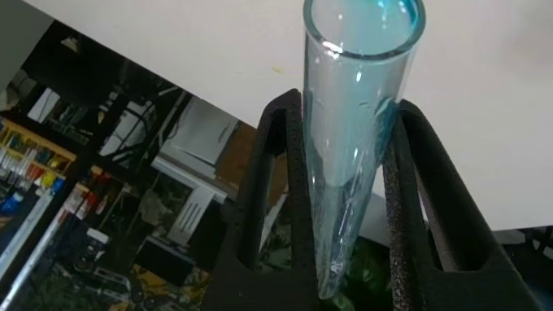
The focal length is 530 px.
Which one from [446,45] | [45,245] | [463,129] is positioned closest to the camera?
[446,45]

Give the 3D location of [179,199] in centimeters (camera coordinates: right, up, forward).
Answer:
(-52.6, -23.3, 290.5)

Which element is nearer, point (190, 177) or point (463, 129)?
point (463, 129)

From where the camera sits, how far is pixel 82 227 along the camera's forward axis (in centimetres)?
237.0

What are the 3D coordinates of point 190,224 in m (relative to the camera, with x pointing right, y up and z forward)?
(-0.464, -0.371, 2.909)

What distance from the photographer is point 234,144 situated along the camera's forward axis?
8.439 ft

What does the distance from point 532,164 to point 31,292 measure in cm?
362.1

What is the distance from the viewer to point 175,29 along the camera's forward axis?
1.261 feet

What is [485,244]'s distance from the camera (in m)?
0.086

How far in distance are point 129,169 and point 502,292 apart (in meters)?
2.068

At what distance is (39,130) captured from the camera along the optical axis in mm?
1977

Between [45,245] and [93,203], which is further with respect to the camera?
[45,245]

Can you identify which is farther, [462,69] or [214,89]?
[214,89]

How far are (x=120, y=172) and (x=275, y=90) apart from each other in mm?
1730

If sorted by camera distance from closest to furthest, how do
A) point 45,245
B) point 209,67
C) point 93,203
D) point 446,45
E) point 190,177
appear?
point 446,45, point 209,67, point 93,203, point 45,245, point 190,177

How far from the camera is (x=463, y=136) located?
0.311m

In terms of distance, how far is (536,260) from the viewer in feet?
5.562

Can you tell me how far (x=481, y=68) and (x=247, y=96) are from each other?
0.756 feet

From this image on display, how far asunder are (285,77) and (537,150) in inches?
6.61

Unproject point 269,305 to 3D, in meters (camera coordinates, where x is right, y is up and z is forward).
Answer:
(-0.001, -0.022, 0.080)

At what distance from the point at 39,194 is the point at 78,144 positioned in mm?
364

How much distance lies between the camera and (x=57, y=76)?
1.660 metres

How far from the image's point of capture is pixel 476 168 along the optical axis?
343 mm
